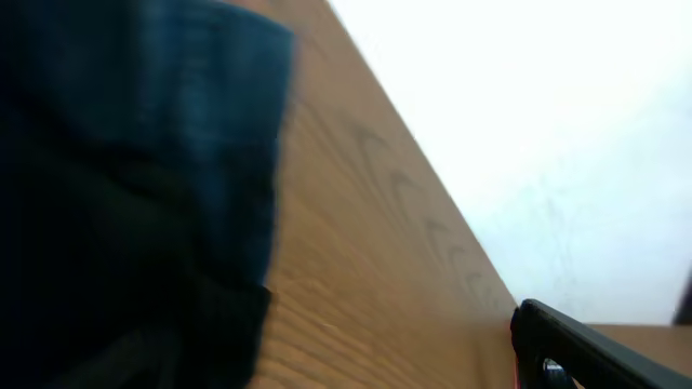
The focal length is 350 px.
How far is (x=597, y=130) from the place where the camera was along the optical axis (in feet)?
1.335

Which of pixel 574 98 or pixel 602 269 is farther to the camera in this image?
pixel 602 269

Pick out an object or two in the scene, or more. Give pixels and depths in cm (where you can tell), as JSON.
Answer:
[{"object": "navy cloth", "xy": [130, 161]}, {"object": "white wall", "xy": [542, 131], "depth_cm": 42.2}]

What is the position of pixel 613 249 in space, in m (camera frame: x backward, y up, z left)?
(-0.620, -0.096, -0.474)

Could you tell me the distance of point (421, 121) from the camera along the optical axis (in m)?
0.443

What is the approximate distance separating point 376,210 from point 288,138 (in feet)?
0.462

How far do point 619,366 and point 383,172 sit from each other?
0.342 m

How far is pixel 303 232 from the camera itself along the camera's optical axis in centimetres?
26.7

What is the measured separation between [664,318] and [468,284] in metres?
0.610

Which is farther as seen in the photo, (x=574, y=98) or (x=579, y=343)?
(x=574, y=98)

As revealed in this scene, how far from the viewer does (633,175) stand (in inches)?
18.15

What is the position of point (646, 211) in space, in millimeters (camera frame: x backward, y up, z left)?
(-520, -24, -446)

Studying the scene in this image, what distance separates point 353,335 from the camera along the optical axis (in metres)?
0.300

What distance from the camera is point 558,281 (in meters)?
0.769

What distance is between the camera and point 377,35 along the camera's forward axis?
1.163 feet

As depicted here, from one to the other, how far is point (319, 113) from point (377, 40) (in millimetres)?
116

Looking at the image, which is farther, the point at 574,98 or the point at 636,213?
the point at 636,213

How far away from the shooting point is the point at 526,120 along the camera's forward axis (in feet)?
1.356
